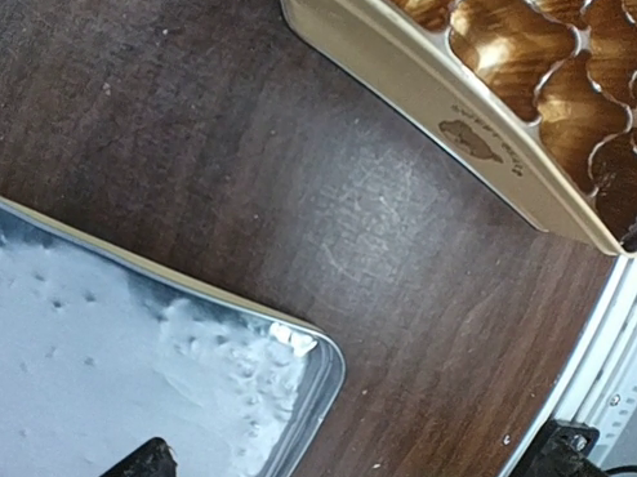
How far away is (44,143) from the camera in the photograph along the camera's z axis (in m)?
0.135

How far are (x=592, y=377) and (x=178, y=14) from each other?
0.317 m

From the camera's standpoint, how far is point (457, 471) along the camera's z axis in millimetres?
229

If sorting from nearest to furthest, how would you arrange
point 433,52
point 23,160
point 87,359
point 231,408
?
1. point 433,52
2. point 23,160
3. point 87,359
4. point 231,408

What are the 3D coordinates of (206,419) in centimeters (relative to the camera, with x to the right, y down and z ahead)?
(-5.0, 7.8, 17.4)

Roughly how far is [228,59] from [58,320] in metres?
0.118

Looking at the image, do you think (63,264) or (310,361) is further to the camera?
(310,361)

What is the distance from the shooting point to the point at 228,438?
179 millimetres

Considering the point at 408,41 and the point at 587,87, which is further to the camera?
the point at 587,87

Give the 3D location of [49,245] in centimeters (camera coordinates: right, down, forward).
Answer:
(-10.0, 0.2, 14.1)

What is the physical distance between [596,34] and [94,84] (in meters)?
0.206

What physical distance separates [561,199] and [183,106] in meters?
0.140

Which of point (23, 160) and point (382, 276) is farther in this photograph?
point (382, 276)

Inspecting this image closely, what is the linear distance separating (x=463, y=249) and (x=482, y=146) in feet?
0.190

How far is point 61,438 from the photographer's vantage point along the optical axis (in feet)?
0.519

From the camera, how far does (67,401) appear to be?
0.156 m

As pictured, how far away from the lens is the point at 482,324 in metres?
0.205

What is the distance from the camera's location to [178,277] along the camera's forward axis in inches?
6.02

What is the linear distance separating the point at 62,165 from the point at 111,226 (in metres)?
0.029

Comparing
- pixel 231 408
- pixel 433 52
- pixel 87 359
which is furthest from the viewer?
pixel 231 408

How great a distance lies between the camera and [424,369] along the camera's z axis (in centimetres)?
20.2

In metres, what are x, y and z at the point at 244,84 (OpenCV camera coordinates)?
(-0.028, -0.056, 0.150)

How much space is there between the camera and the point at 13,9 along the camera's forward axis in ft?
0.391
